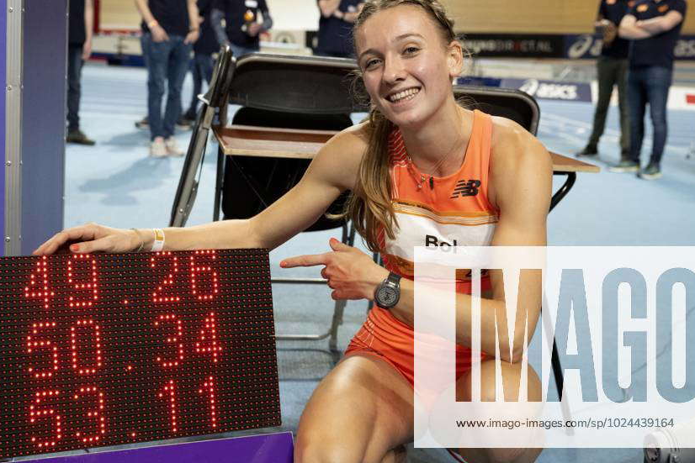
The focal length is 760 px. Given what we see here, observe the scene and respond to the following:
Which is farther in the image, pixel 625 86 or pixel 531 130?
pixel 625 86

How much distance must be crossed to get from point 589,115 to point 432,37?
13516mm

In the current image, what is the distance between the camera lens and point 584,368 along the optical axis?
3.13 m

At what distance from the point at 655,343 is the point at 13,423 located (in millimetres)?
2754

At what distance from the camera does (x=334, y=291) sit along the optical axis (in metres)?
1.71

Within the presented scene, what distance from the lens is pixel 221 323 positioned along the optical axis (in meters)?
1.55

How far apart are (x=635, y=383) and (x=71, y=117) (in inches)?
251

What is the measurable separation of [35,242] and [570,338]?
2262mm

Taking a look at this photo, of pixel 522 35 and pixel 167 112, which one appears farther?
pixel 522 35

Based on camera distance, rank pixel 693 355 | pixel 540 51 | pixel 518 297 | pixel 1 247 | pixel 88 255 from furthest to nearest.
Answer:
pixel 540 51 → pixel 693 355 → pixel 1 247 → pixel 518 297 → pixel 88 255

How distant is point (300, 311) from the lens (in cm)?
365

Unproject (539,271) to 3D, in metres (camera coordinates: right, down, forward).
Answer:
(0.44, 0.09, 1.73)

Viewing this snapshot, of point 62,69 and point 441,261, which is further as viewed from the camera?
point 62,69

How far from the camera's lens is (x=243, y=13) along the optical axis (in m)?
8.51

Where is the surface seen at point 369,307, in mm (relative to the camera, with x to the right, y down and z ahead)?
(101, 343, 3426)

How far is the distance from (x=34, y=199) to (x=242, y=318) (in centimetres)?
145

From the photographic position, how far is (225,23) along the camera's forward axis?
8.65m

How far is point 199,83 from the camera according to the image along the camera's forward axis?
8.79 meters

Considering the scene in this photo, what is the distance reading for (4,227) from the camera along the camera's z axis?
8.22 ft

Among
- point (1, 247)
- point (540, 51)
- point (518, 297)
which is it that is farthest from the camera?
point (540, 51)

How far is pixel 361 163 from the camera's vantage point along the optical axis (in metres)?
1.95

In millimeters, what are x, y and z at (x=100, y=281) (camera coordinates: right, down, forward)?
(-480, 98, 1459)

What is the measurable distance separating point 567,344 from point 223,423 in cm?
212
